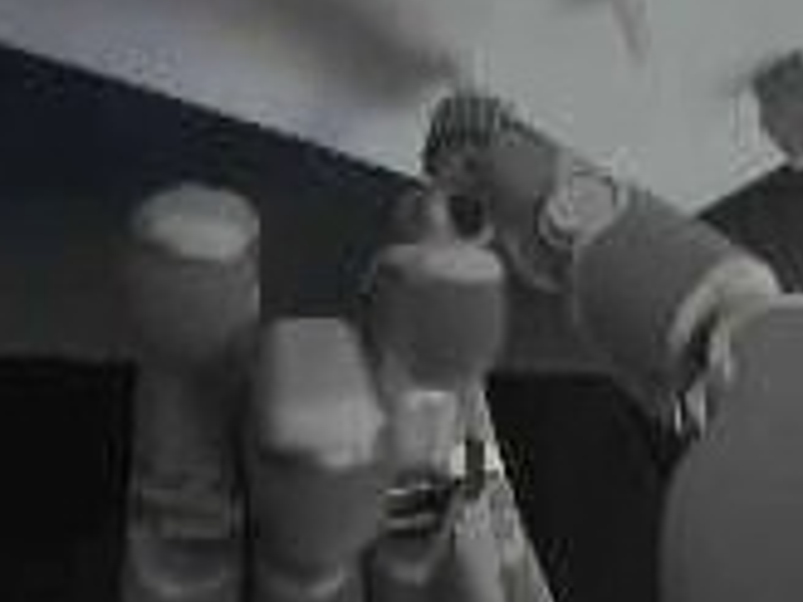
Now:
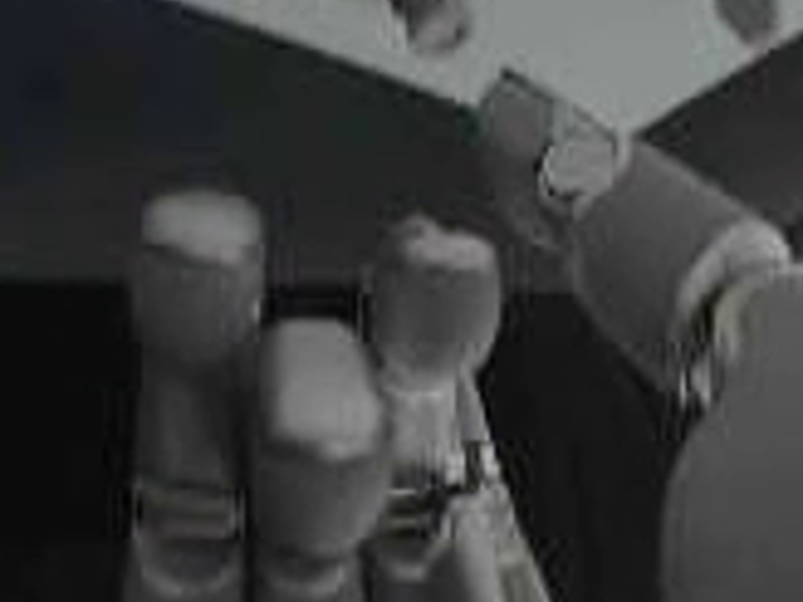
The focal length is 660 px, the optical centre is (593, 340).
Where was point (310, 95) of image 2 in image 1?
[339, 197]
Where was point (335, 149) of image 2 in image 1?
[363, 246]
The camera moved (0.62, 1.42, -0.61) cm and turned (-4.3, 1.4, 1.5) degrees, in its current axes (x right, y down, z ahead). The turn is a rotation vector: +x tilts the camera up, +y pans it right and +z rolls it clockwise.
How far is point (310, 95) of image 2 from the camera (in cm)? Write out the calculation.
Match in image 1: (339, 197)
Lens distortion: too large to triangulate
Depth ≈ 18.1 cm
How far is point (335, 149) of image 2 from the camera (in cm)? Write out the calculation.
Match in image 1: (363, 246)
Lens distortion: too large to triangulate
Depth ≈ 21.6 cm
